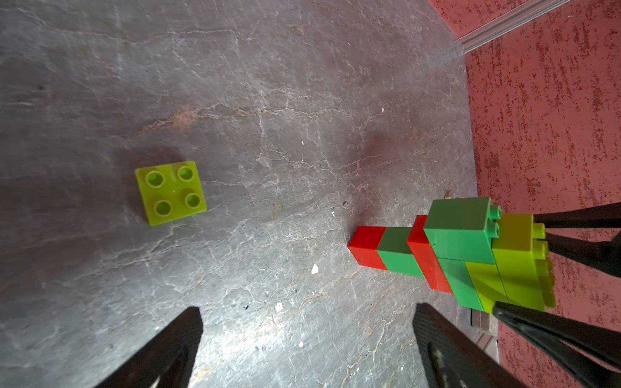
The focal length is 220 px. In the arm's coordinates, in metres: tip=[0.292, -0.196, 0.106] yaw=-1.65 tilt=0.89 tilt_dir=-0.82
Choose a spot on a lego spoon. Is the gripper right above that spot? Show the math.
Lego spoon: at (461, 242)
Spot straight below the gripper: (229, 277)
Gap right in the image ≈ 0.121 m
Gap up in the image ≈ 0.025 m
Image right, in the arm's axes = (cos(yaw), sin(yaw)) = (cos(-1.65), sin(-1.65)) = (-0.079, -0.997)
Image up, in the arm's axes = (-sin(yaw), cos(yaw)) = (0.997, -0.079)
Move = gap right × image right + gap up × image up = 0.121 × (-0.079, -0.997) + 0.025 × (0.997, -0.079) = (0.015, -0.123) m
New position = tip + move = (0.292, -0.196) + (0.015, -0.123) = (0.307, -0.319) m
Length of the move = √(0.015² + (-0.123)²) = 0.124 m
Lined up (within 0.02 m)? 0.124 ≥ 0.02, so no
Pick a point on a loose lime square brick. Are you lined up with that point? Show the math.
Loose lime square brick: at (170, 192)
Spot straight below the gripper: (229, 277)
Gap right in the image ≈ -0.046 m
Gap up in the image ≈ 0.056 m
Image right, in the arm's axes = (cos(yaw), sin(yaw)) = (cos(-1.65), sin(-1.65)) = (-0.079, -0.997)
Image up, in the arm's axes = (-sin(yaw), cos(yaw)) = (0.997, -0.079)
Move = gap right × image right + gap up × image up = -0.046 × (-0.079, -0.997) + 0.056 × (0.997, -0.079) = (0.059, 0.041) m
New position = tip + move = (0.292, -0.196) + (0.059, 0.041) = (0.351, -0.155) m
Length of the move = √(0.059² + 0.041²) = 0.072 m
Lined up (within 0.02 m)? 0.072 ≥ 0.02, so no
